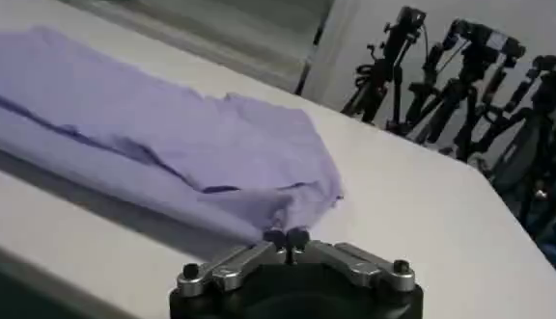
Based on this photo, what's the distance between the spot at x=469, y=266 and the spot at x=86, y=33? I need it in cm. Return JSON. -> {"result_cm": 76.8}
I want to know how far the spot at x=485, y=289 is from the spot at x=202, y=186. I need it in cm. Return JSON. -> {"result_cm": 30.3}
For my depth test, please say which of the spot at x=86, y=33 and the spot at x=213, y=105 is the farther object. Return JSON. -> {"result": "spot at x=86, y=33"}
How far apart, point to point, are the spot at x=82, y=308 and the spot at x=213, y=105? I need it in cm. Return JSON. -> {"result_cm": 35.4}
Tell me the distance from the camera to the spot at x=267, y=66. I need it in cm. Return JSON. -> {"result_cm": 114.7}
What's the distance from my viewpoint to the spot at x=82, y=308? I need it in cm. Return JSON. -> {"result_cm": 19.5}
How much distance separates the camera from the spot at x=469, y=266? I need it in cm. Return JSON. -> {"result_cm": 34.7}
What's the z-distance of the spot at x=202, y=186 from the camera? I need it in cm. Return JSON. -> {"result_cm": 29.7}
